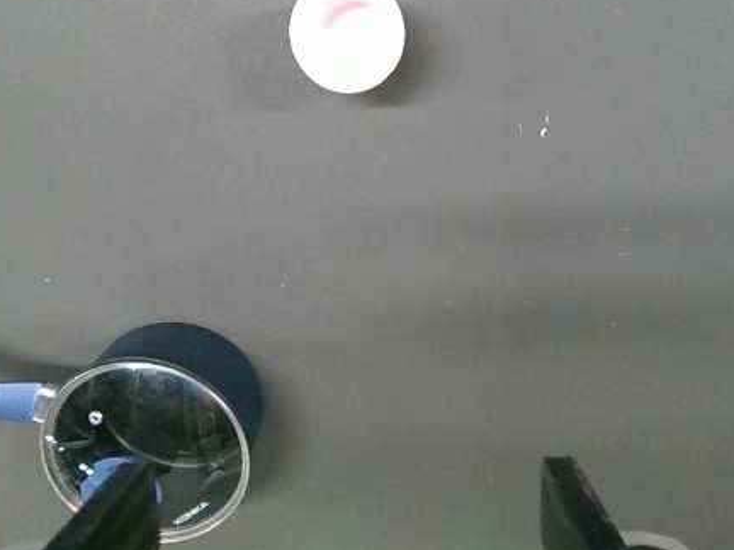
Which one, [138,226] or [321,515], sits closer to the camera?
[138,226]

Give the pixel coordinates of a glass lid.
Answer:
(148, 428)

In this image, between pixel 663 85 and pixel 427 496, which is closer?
pixel 663 85

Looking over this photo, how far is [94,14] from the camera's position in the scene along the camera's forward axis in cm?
51.2

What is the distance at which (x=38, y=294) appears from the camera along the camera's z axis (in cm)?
59.5

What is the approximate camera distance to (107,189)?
559 mm

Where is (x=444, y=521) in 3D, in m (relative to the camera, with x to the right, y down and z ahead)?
(0.077, 0.243, 0.651)

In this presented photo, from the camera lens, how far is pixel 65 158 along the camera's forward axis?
1.811 ft

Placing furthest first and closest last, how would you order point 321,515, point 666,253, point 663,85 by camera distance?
1. point 321,515
2. point 666,253
3. point 663,85

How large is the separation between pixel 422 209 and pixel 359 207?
52 mm

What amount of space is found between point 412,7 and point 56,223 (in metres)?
0.35

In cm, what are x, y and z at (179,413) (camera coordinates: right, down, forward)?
(-15.5, 11.5, 55.6)

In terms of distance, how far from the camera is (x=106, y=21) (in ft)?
1.68

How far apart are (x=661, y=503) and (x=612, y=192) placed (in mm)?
315

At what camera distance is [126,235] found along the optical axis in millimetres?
571

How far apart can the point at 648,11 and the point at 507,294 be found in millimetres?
251

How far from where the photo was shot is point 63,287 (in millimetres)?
591

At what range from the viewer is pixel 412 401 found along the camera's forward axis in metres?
0.61
